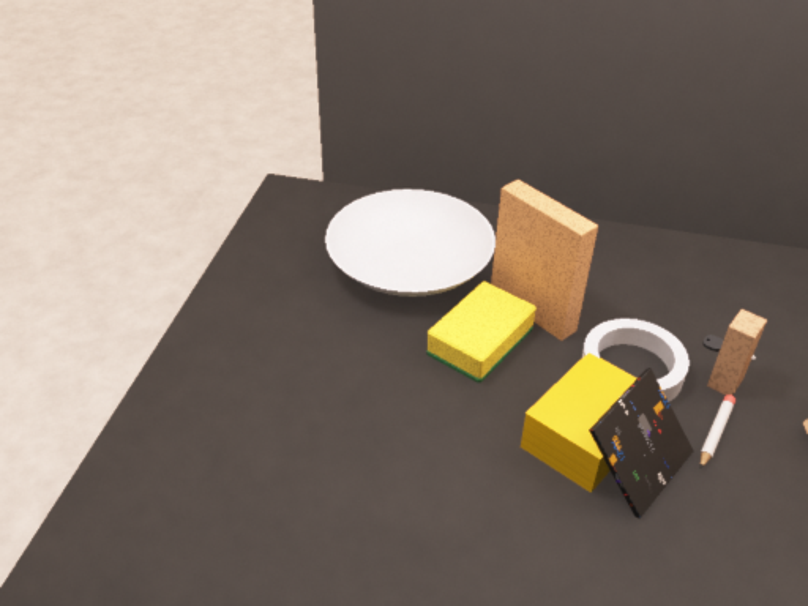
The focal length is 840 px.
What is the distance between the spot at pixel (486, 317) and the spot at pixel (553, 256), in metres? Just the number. 0.09
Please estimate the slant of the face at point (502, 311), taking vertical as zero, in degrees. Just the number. 90
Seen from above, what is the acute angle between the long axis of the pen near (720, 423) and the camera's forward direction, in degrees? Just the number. 31
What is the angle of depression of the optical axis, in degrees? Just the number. 41
